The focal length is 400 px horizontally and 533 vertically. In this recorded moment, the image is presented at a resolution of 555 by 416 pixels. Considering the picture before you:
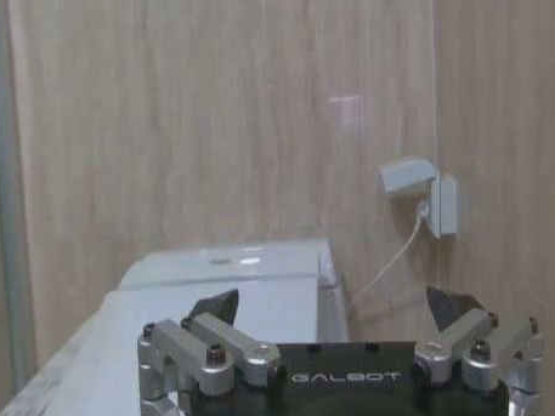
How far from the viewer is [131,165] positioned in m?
1.011

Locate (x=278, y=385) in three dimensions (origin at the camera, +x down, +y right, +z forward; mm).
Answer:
(40, 1, 121)

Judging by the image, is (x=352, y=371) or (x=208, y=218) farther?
(x=208, y=218)

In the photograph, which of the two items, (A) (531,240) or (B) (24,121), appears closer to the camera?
(A) (531,240)

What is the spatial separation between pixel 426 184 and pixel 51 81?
36.99 inches

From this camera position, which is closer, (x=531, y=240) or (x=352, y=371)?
(x=352, y=371)

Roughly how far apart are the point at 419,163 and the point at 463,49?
203 millimetres

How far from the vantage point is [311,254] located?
2.554 feet

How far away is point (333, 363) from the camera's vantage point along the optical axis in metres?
0.128

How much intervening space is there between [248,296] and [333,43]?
533 millimetres

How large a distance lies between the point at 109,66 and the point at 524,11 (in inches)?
36.28

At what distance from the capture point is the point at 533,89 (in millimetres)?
438

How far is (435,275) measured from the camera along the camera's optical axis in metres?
0.907

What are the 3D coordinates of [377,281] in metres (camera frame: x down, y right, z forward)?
(0.136, 0.248, 0.950)

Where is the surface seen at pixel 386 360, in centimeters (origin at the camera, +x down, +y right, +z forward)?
(3.8, 3.6, 12.7)

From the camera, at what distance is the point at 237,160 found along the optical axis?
0.987 meters

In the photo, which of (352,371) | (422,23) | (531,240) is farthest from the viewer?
(422,23)

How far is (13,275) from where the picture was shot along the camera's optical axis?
104.4 centimetres

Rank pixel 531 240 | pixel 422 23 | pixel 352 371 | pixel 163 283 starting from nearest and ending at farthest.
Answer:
pixel 352 371 < pixel 531 240 < pixel 163 283 < pixel 422 23

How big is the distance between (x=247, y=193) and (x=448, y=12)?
56.2 centimetres

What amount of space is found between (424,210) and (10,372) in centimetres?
105.4

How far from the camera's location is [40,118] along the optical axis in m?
1.034

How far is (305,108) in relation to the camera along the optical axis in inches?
37.84
